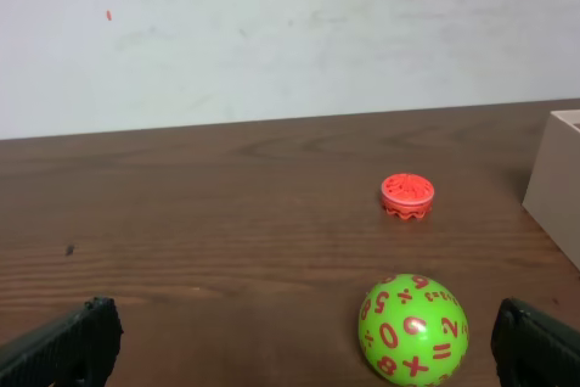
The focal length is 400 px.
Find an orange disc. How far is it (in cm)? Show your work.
Position in the image: (406, 189)
Opposite edges: (382, 196), (433, 196)
Span in the image = 433 - 382 = 51 px
True span: about 4.9 cm
Depth = focal length * true span / span in the image = 400 * 4.9 / 51 = 38.4 cm
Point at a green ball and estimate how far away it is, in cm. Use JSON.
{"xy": [414, 330], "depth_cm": 21.3}
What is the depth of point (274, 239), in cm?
37.2
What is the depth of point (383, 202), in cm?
41.3
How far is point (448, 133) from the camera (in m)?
0.541
